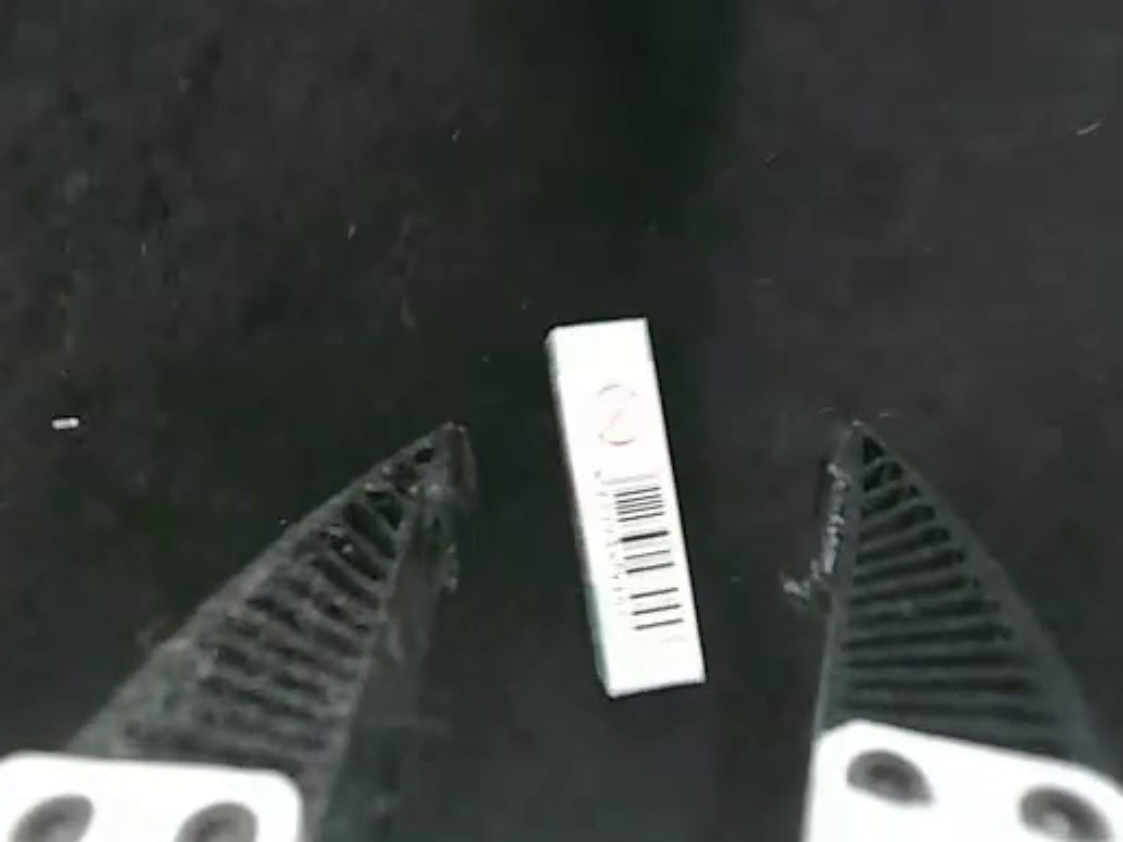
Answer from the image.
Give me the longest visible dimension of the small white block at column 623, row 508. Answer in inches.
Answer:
2.4
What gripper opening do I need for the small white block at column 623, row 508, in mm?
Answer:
17
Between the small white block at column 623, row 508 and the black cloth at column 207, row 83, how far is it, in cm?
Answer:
10.6
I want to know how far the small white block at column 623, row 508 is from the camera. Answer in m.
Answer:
0.166
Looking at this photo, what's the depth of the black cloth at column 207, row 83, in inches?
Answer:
7.1
